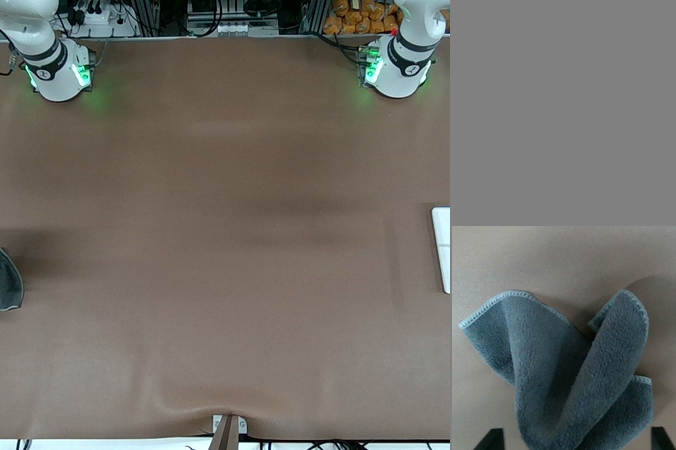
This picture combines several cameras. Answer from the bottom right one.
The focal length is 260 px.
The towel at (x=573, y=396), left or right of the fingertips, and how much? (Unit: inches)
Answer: left 0.1
